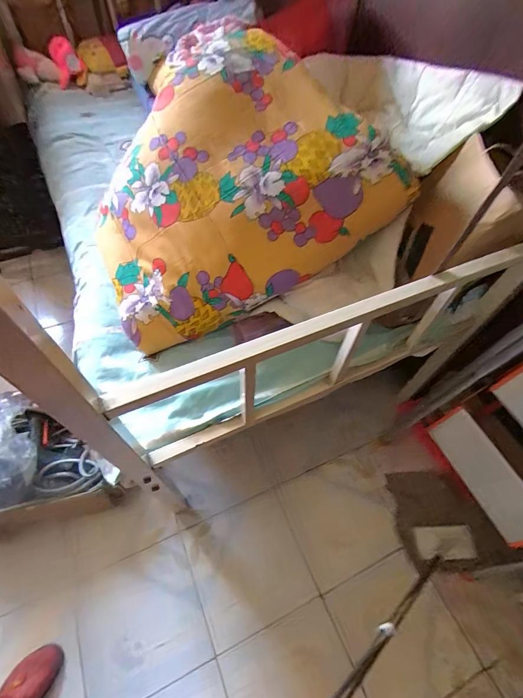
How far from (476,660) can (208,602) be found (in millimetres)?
682

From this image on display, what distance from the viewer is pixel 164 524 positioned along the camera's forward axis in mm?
961

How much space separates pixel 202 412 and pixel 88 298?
1.355 feet

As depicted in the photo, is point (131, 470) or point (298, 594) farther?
point (298, 594)

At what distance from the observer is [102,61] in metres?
1.231

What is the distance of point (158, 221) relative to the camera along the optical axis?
26.58 inches

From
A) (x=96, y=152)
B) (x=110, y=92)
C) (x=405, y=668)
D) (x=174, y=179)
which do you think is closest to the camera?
(x=174, y=179)

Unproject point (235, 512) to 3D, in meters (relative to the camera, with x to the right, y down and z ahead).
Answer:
(-0.079, 0.491, 1.019)

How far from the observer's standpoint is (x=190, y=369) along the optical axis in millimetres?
452

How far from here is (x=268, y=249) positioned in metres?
0.659

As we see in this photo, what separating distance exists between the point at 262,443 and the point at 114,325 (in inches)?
23.27

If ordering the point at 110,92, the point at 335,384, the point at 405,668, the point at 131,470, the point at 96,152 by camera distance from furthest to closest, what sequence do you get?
the point at 110,92, the point at 96,152, the point at 405,668, the point at 335,384, the point at 131,470

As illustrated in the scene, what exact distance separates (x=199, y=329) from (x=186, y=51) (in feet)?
2.939

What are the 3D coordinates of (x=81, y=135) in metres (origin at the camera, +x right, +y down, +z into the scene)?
(-0.616, -0.729, 1.163)

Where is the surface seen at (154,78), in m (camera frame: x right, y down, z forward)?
(-0.347, -0.874, 1.101)

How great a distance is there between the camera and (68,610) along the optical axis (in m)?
0.859

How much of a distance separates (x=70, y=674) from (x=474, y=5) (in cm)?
172.7

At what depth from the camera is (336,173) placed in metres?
0.619

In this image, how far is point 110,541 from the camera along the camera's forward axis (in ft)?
3.081

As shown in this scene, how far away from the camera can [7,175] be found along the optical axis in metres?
1.164

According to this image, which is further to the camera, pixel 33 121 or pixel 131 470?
pixel 33 121

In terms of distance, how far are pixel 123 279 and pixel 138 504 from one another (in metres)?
0.638

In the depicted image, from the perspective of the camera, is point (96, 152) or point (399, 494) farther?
point (96, 152)
